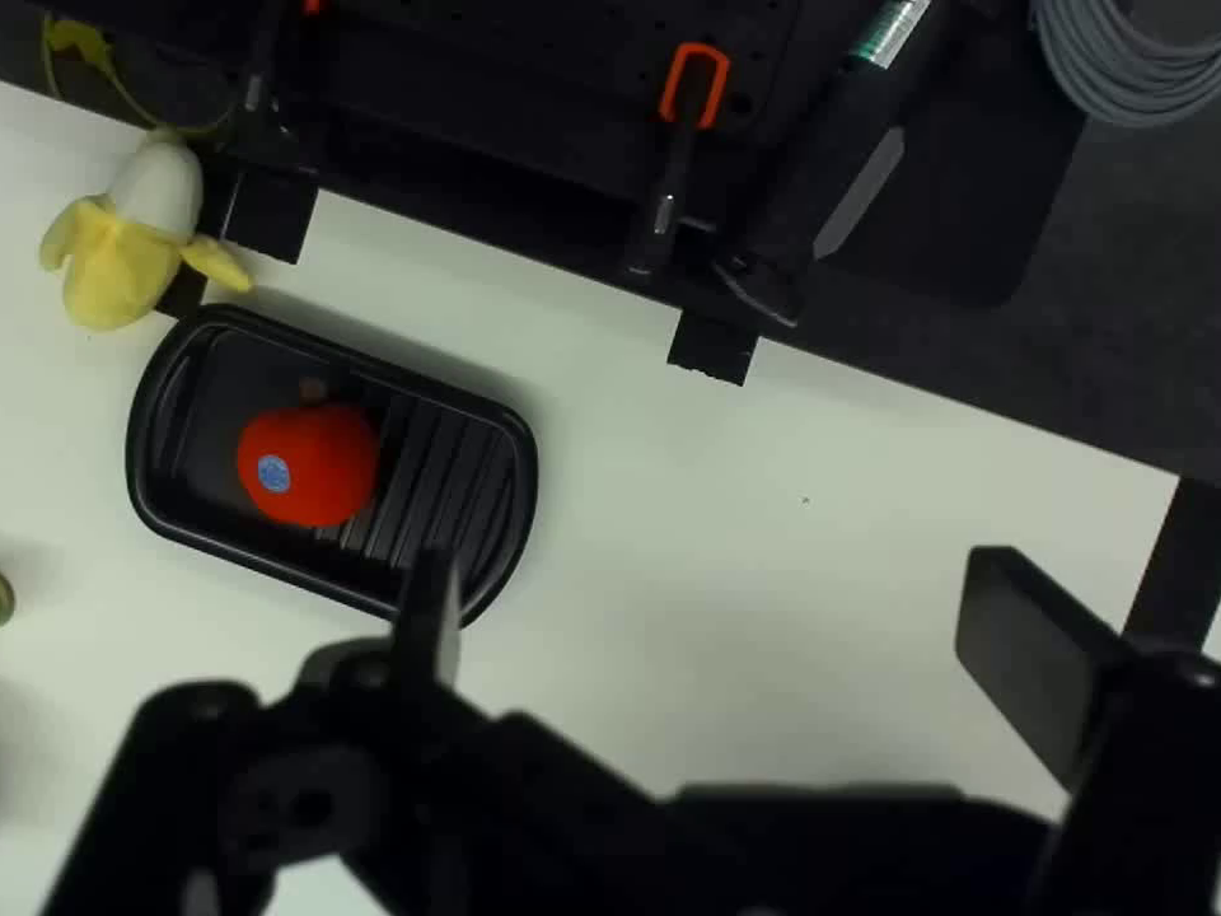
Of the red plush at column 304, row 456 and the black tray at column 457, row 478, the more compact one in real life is the red plush.
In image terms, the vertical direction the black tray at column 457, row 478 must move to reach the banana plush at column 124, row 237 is up.
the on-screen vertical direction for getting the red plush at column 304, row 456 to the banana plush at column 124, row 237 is up
